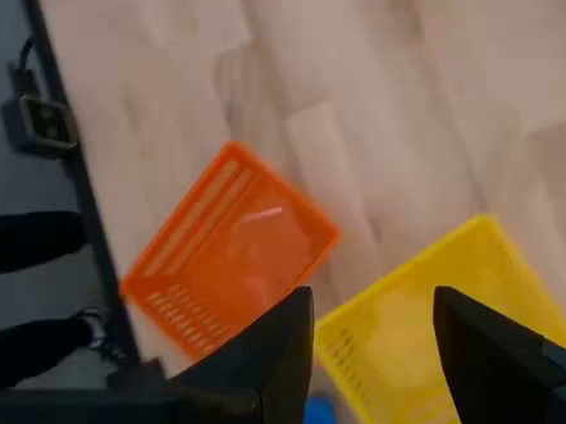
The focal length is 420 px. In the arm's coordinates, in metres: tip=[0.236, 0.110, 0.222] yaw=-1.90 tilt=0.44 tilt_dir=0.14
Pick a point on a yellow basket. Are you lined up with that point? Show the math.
Yellow basket: at (375, 345)
Where the gripper would land: (410, 265)
Error right in the image: about -0.030 m
Error up in the image: about -0.068 m
Image right, in the arm's axes = (cos(yaw), sin(yaw)) = (cos(-1.90), sin(-1.90)) = (-0.323, -0.946)
Image up, in the arm's axes = (-sin(yaw), cos(yaw)) = (0.946, -0.323)
Move = error right * image right + error up * image up = -0.030 * (-0.323, -0.946) + (-0.068) * (0.946, -0.323) = (-0.055, 0.050) m
Target = tip + move = (0.236, 0.110) + (-0.055, 0.050) = (0.181, 0.160) m
Distance to move = sqrt((-0.055)^2 + 0.050^2) = 0.074 m
Lined up (within 0.02 m)? 0.074 >= 0.02, so no
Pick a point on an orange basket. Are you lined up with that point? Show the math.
Orange basket: at (245, 240)
Where the gripper would land: (410, 265)
Error right in the image: about -0.146 m
Error up in the image: about 0.018 m
Image right, in the arm's axes = (cos(yaw), sin(yaw)) = (cos(-1.90), sin(-1.90)) = (-0.323, -0.946)
Image up, in the arm's axes = (-sin(yaw), cos(yaw)) = (0.946, -0.323)
Move = error right * image right + error up * image up = -0.146 * (-0.323, -0.946) + 0.018 * (0.946, -0.323) = (0.064, 0.132) m
Target = tip + move = (0.236, 0.110) + (0.064, 0.132) = (0.300, 0.242) m
Distance to move = sqrt(0.064^2 + 0.132^2) = 0.147 m
Lined up (within 0.02 m)? 0.147 >= 0.02, so no
